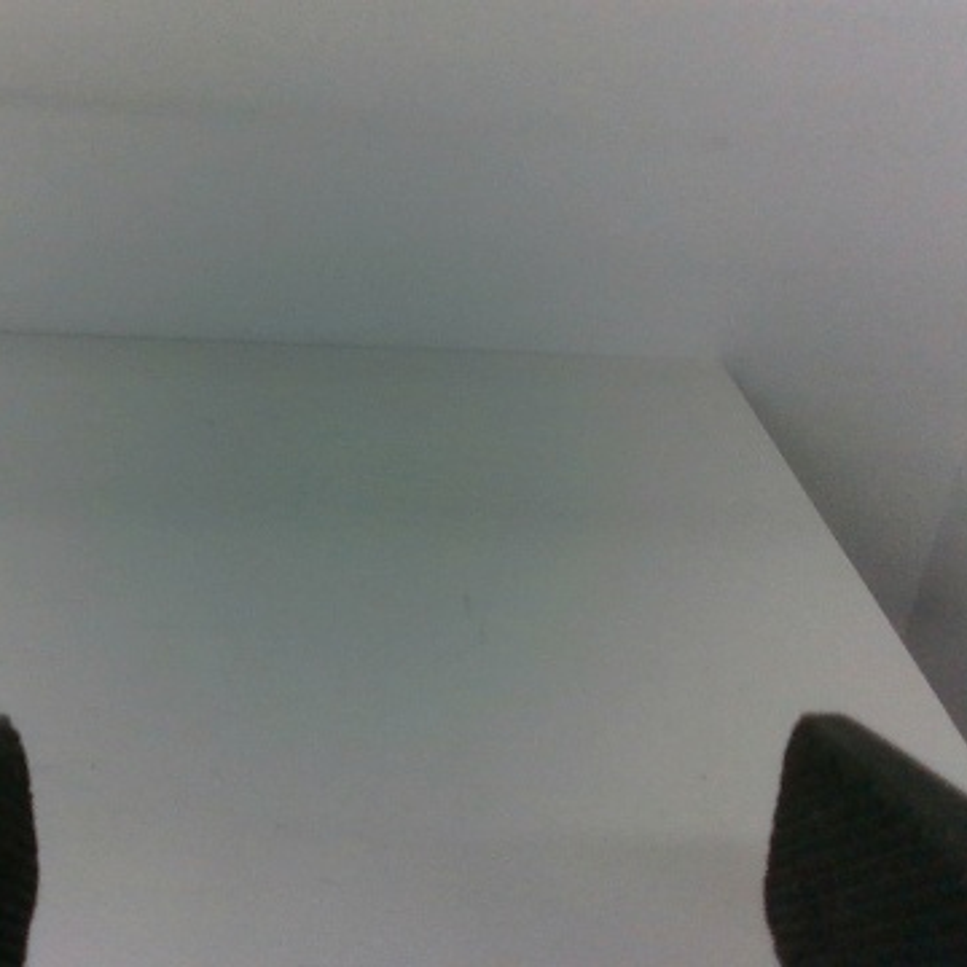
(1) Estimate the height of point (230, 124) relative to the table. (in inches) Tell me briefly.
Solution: Relative to the table, the height of point (230, 124) is 4.5 in.
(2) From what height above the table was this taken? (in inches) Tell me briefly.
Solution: The camera is 9.6 in above the table.
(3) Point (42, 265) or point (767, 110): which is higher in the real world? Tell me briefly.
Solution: The one that's higher is point (767, 110).
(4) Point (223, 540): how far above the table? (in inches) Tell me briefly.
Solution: Relative to the table, the height of point (223, 540) is 0.0 in.
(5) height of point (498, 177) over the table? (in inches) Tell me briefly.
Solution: Relative to the table, the height of point (498, 177) is 3.7 in.
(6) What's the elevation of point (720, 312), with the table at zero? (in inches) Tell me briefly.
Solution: Relative to the table, the height of point (720, 312) is 1.2 in.
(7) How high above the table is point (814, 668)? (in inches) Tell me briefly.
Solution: Relative to the table, the height of point (814, 668) is 0.0 in.
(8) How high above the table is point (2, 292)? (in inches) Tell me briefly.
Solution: Measured up from the table, point (2, 292) is at 0.9 in.
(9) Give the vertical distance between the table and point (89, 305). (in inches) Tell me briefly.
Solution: Relative to the table, the height of point (89, 305) is 0.7 in.
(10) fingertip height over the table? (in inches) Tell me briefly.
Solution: To bring its tips level with the table, the hand must descend 6.3 in.
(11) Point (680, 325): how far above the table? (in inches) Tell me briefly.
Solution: Point (680, 325) is 0.8 in above the table.
